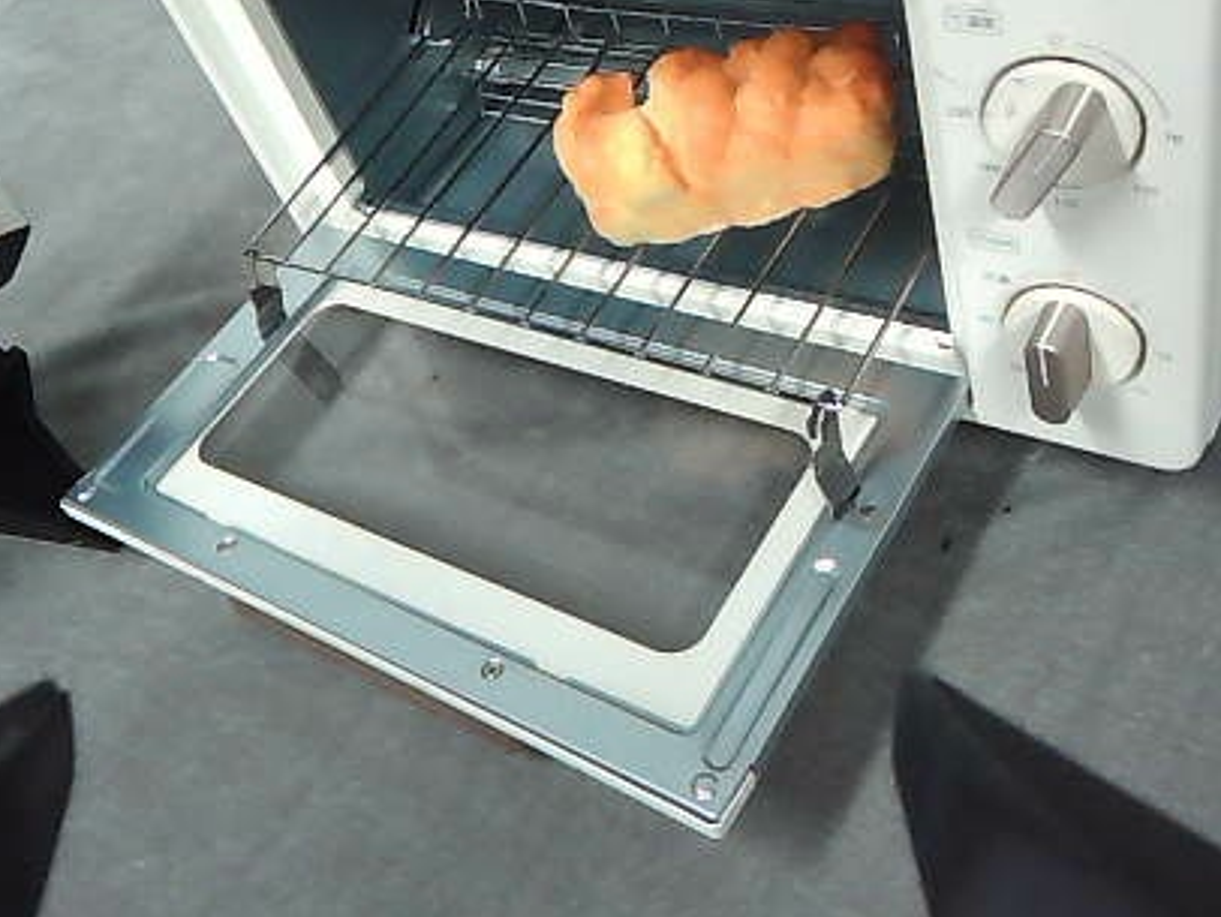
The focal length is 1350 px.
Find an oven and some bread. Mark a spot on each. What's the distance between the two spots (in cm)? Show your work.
Oven: at (581, 482), depth ≈ 49.9 cm
Bread: at (762, 130), depth ≈ 41.1 cm
Gap across the image ≈ 12.2 cm
Depth gap = 49.9 - 41.1 = 8.8 cm
Total distance = √(gap across the image² + depth gap²) = √(12.2² + 8.8²) = 15.0 cm
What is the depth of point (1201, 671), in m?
0.378
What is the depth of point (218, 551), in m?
0.483
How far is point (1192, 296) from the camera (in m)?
0.338
